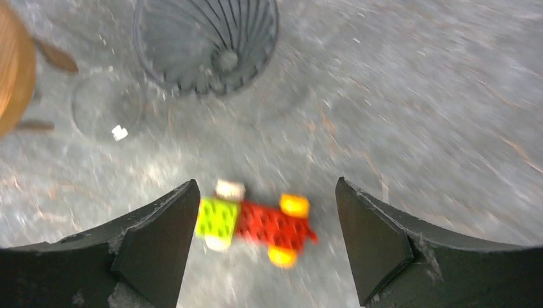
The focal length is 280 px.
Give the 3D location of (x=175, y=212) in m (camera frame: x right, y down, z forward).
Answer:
(-0.038, 0.023, 0.111)

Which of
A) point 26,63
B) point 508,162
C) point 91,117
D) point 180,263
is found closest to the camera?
point 180,263

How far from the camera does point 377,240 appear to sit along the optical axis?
0.307 feet

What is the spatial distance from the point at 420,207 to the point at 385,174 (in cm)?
4.6

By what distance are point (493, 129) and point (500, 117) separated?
13 millimetres

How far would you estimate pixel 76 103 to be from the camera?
299 millimetres

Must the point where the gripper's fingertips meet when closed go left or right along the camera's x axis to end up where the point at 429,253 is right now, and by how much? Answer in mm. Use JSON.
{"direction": "right", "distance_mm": 38}

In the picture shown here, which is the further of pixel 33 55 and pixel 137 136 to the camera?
pixel 137 136

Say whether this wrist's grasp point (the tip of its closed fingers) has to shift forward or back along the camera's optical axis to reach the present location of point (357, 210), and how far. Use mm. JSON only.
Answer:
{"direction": "back", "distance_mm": 36}

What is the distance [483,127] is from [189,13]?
0.292 metres

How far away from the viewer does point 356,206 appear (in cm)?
11.5

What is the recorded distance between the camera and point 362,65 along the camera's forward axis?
0.900ft

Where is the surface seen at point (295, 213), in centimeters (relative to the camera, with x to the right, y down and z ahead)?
(2.3, 5.4, 25.5)

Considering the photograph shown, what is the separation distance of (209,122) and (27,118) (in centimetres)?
20.5

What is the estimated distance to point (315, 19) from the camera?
27.8cm

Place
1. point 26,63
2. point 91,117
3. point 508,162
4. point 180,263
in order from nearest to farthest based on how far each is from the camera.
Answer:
point 180,263 → point 26,63 → point 508,162 → point 91,117

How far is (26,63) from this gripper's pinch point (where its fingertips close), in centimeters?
14.9

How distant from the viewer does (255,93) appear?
283 millimetres

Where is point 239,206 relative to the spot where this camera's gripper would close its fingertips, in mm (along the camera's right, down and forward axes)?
(-26, 30, 101)

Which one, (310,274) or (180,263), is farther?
(310,274)

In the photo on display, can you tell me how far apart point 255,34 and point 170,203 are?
0.168 m

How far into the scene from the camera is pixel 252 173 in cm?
28.3

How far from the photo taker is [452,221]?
0.880 feet

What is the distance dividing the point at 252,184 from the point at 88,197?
18.0 cm

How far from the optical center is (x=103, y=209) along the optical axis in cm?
29.6

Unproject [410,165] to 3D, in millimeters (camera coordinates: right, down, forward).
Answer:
(138, 11, 271)

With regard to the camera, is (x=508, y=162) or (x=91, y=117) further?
(x=91, y=117)
